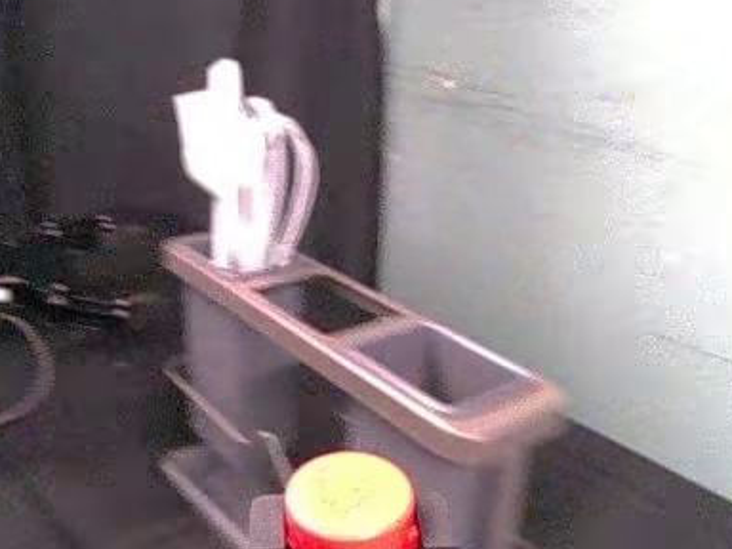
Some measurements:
Of the point at <264, 170> and the red cap at <351, 534>, which lies nearer to the camera? The red cap at <351, 534>, by the look of it.
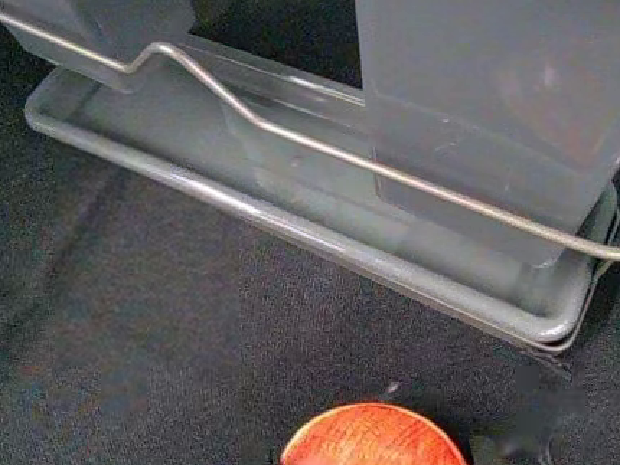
Of the point at <81, 210> and the point at <433, 285>, which lies nearer to the camera? The point at <433, 285>, by the look of it.
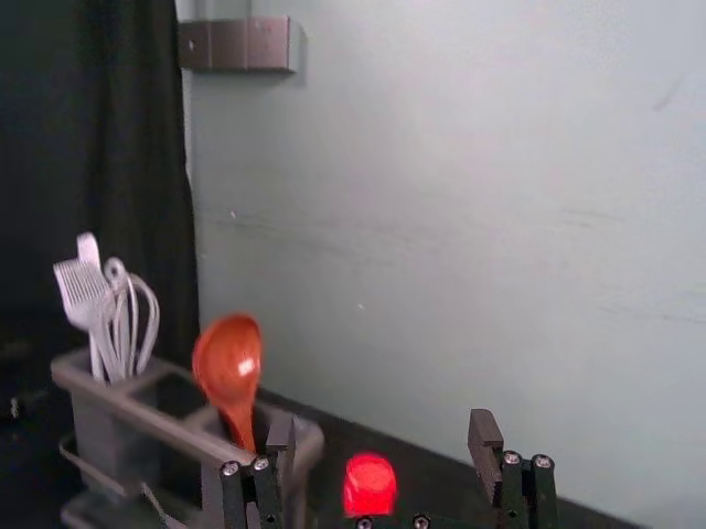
Of the point at <173, 395> and the red cap at <370, 485>, which lies nearer to the camera? The red cap at <370, 485>, by the look of it.
